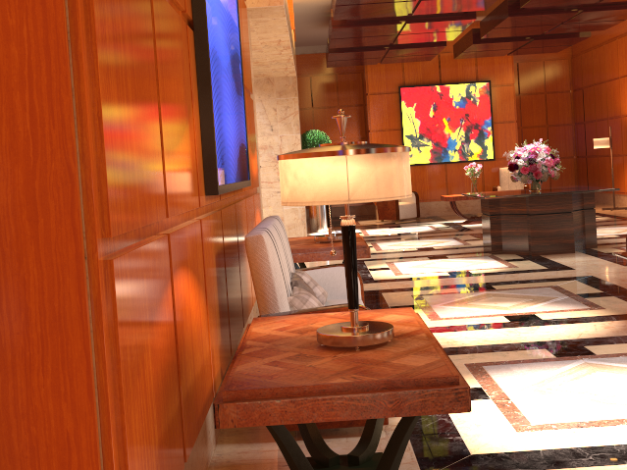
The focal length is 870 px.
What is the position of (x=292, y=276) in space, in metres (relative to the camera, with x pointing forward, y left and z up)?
(4.86, 0.11, -0.23)

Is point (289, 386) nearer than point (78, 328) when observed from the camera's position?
No

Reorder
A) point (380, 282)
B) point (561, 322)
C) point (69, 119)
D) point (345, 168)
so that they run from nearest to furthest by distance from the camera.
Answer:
point (69, 119)
point (345, 168)
point (561, 322)
point (380, 282)

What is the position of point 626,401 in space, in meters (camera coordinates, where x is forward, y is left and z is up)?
(4.20, -1.50, -0.80)

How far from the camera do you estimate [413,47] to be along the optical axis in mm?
15748

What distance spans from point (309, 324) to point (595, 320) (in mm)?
3460

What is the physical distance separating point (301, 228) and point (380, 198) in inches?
453

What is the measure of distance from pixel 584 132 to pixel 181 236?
1874cm

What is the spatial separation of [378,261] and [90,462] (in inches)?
356

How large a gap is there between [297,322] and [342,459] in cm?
56

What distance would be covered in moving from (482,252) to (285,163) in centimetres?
857

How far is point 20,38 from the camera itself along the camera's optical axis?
1895 millimetres

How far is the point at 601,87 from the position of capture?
18857 mm

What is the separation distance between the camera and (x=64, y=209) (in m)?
1.92

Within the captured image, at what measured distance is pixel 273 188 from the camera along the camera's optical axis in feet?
46.7

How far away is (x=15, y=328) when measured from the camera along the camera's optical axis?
1942 millimetres

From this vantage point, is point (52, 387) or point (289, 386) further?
point (289, 386)

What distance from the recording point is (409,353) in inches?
110

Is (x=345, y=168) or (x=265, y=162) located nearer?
(x=345, y=168)

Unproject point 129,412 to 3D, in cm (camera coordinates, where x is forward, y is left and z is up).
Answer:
(208, 44, -42)

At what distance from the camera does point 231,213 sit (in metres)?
4.88

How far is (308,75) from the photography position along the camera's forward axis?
20941 mm

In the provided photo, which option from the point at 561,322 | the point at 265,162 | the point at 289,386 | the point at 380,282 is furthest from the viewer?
the point at 265,162
